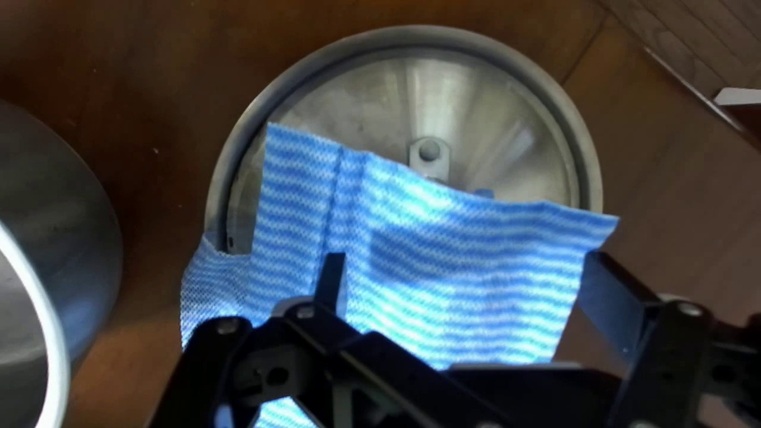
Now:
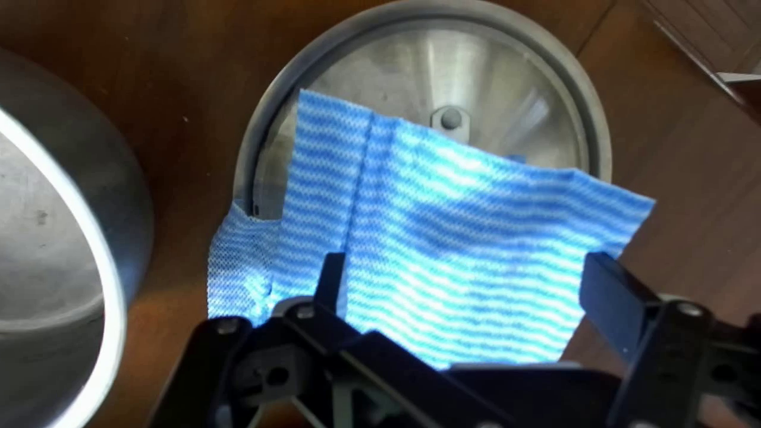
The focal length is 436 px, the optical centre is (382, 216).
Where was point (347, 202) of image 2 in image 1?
[317, 238]
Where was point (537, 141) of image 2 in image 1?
[521, 171]
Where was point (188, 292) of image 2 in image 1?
[162, 325]
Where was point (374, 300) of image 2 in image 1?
hidden
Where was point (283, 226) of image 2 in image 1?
[253, 261]
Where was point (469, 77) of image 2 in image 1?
[450, 107]
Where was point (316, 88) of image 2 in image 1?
[287, 120]
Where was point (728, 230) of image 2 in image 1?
[730, 262]
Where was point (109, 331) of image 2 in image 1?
[53, 382]
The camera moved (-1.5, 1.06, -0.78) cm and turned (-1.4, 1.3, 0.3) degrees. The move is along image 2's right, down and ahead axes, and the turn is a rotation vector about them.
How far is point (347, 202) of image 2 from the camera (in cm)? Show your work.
In image 1: (317, 238)
Lens distortion: small
Corrected for the turn = (317, 238) rotated by (1.4, -1.3, -0.3) degrees = (307, 228)
Disparity in x = 307 - 347 = -40 px
Pixels from centre = 307 - 382 = -75 px
Depth = (focal length * move right - pixels from centre * move ahead) / disparity = (436 * (-1.5) - (-75) * (-0.78)) / (-40) = (-654 - 58.5) / (-40) = -712.5 / (-40) = 17.8 cm
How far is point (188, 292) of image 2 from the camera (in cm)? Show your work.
In image 1: (162, 325)
Lens distortion: small
Corrected for the turn = (162, 325) rotated by (1.4, -1.3, -0.3) degrees = (151, 316)
Disparity in x = 151 - 188 = -37 px
Pixels from centre = 151 - 382 = -231 px
Depth = (focal length * move right - pixels from centre * move ahead) / disparity = (436 * (-1.5) - (-231) * (-0.78)) / (-37) = (-654 - 180.18) / (-37) = -834.18 / (-37) = 22.5 cm
